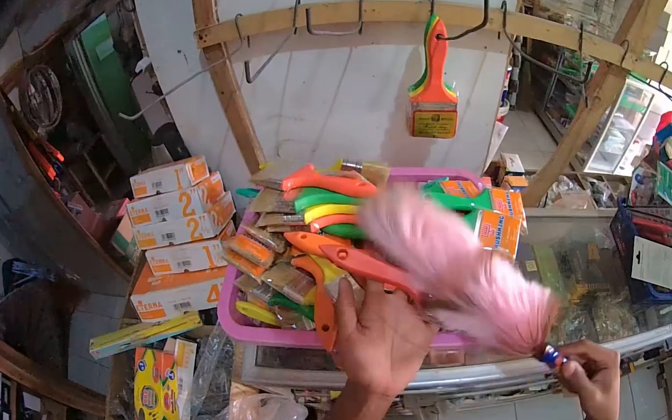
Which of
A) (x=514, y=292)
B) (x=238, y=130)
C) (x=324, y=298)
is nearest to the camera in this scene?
(x=514, y=292)

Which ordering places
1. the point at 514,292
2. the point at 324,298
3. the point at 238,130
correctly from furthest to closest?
the point at 238,130 → the point at 324,298 → the point at 514,292

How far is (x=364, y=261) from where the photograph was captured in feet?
0.991

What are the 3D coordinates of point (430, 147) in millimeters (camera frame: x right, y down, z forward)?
(189, -133, 597)

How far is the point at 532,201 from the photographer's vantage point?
652 mm

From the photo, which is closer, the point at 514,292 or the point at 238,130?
the point at 514,292

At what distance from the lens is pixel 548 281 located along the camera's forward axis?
611 millimetres

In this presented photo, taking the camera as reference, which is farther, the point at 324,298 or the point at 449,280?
the point at 324,298

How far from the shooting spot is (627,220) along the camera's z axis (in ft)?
1.399

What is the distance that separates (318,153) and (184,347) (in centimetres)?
51.3

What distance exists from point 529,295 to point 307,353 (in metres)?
0.373

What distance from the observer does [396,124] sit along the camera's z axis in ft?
1.880

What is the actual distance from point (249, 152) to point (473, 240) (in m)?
0.504

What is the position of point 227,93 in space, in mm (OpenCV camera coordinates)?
(-217, -227, 532)

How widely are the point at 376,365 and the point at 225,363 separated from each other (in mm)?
422

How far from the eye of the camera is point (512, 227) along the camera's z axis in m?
0.371

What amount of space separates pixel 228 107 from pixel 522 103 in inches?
125.56

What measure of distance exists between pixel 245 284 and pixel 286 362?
171 mm

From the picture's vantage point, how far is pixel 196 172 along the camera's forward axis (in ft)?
2.000

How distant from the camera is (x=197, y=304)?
0.578 metres

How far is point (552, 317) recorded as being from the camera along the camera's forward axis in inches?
9.87

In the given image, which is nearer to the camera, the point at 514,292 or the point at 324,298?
the point at 514,292

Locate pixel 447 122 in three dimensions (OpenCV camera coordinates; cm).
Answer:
(16.5, -13.9, 43.4)
